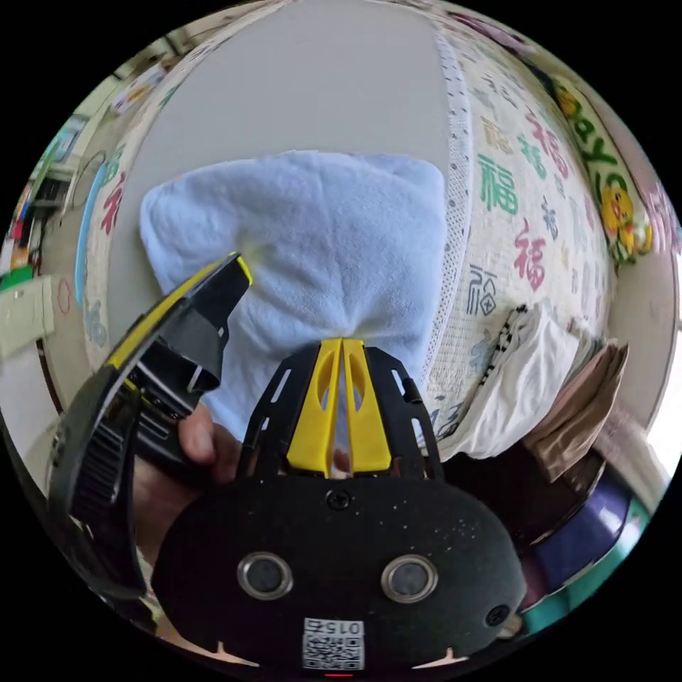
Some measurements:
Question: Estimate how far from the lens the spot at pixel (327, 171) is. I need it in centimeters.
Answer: about 9.2 cm

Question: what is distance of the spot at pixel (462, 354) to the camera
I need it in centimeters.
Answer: about 26.9 cm

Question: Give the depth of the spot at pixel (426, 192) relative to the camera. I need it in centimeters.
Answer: about 11.2 cm

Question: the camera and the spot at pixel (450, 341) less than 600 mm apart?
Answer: yes

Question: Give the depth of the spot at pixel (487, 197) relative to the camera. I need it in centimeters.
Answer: about 19.3 cm

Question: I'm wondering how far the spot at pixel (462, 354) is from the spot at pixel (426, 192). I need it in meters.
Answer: about 0.234 m

